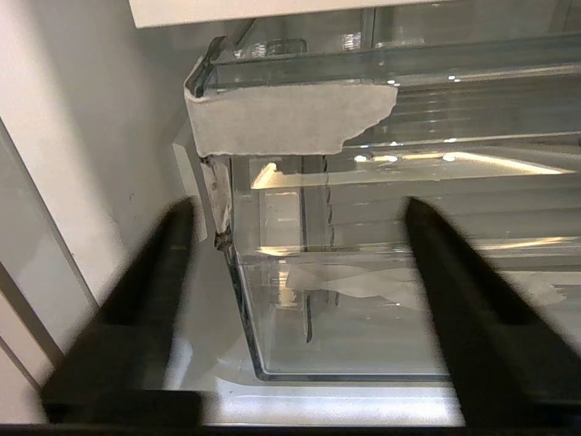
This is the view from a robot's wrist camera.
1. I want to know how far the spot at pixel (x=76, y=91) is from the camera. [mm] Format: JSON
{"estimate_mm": 129}
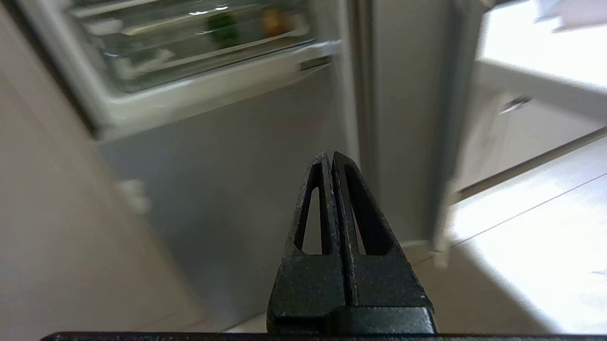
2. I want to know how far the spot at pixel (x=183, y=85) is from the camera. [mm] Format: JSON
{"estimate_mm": 710}
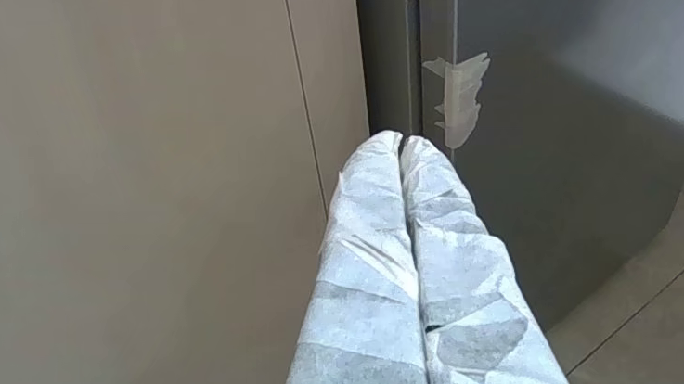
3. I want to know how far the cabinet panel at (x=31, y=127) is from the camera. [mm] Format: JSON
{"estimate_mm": 434}
